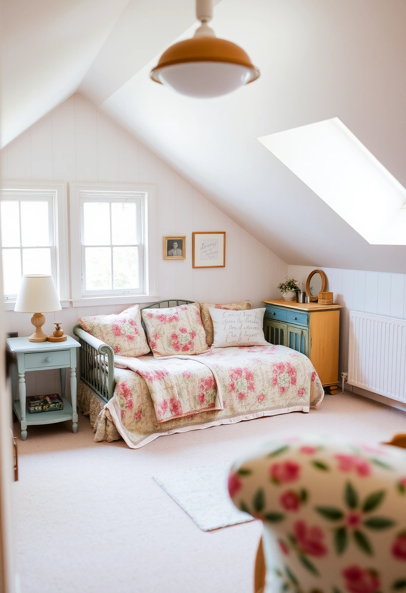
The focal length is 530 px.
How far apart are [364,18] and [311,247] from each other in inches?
105

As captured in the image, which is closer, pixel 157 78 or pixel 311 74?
pixel 157 78

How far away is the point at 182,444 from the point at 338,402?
5.38 feet

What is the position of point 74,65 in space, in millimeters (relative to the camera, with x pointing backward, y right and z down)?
(-2979, -723, -1299)

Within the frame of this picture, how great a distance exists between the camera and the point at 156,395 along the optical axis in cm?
373

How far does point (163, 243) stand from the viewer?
485 cm

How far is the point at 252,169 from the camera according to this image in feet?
13.0

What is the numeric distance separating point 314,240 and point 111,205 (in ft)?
5.91

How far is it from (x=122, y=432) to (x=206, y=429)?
662 millimetres

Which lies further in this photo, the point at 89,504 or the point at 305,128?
the point at 305,128

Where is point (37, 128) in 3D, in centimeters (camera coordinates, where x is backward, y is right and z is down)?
(-428, -134, -135)

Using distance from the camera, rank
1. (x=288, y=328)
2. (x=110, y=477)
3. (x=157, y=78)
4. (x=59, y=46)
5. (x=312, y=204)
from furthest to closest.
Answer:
(x=288, y=328)
(x=312, y=204)
(x=110, y=477)
(x=59, y=46)
(x=157, y=78)

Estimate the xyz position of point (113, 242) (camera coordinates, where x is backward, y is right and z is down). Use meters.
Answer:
(-4.74, -0.80, -0.49)

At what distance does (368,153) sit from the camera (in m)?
3.80

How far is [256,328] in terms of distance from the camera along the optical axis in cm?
491

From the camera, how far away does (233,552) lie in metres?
2.46

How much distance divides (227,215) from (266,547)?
13.9 feet

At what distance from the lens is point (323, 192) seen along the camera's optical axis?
381cm

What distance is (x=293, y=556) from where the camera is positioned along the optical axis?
967 millimetres

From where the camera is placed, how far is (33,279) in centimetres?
387

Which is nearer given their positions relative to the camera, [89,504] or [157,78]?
[157,78]

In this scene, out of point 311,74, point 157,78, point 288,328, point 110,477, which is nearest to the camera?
point 157,78

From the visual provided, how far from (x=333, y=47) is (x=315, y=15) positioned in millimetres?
189
